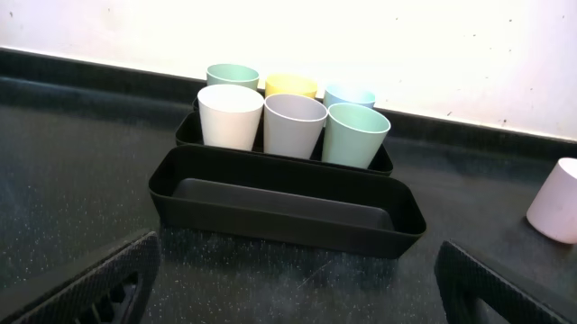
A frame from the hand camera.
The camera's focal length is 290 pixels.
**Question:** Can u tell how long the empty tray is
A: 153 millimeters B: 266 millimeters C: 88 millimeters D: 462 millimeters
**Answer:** B

